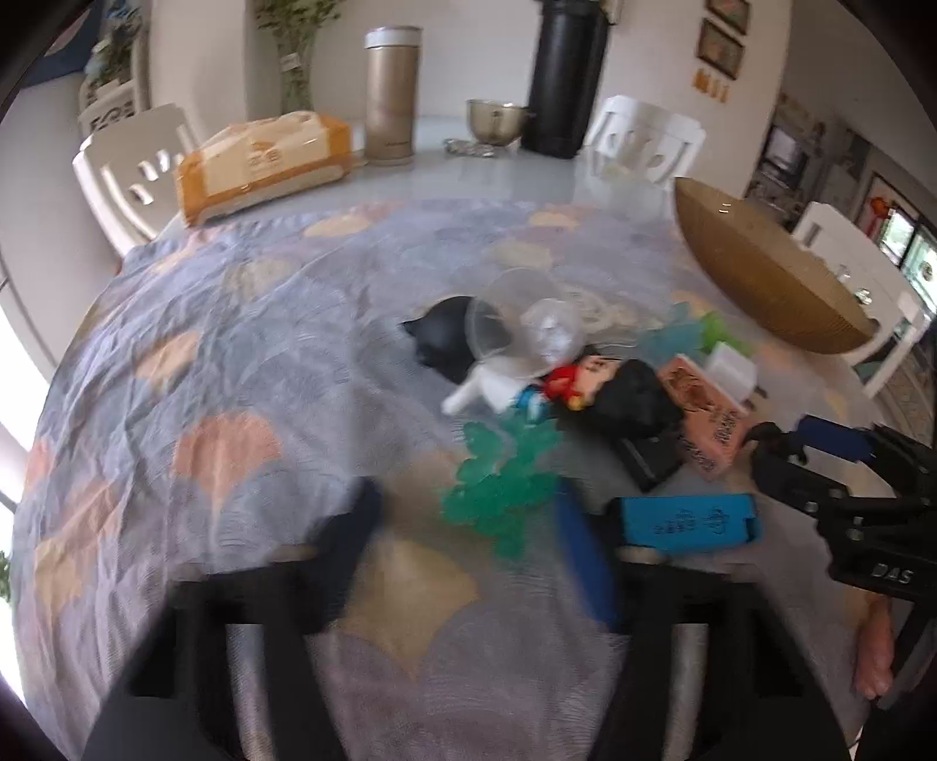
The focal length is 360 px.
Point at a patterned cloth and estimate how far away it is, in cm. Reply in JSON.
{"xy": [242, 373], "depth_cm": 15.1}
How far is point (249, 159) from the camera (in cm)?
25.4
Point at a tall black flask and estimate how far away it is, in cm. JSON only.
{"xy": [557, 133], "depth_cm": 47.9}
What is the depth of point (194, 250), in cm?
22.6
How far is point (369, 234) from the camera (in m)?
0.247
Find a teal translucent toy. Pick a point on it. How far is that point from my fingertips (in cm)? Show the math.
Where the fingertips would meet: at (463, 484), depth ≈ 13.1 cm
Teal translucent toy: at (496, 492), depth ≈ 11.5 cm
Forward = object depth - fingertip depth = 11.5 - 13.1 = -1.6 cm
Right of the fingertips ≈ 1.1 cm
Down from the fingertips ≈ -0.1 cm
Straight-line distance = √(forward² + right² + down²) = √((-1.6)² + 1.1² + (-0.1)²) = 1.9 cm
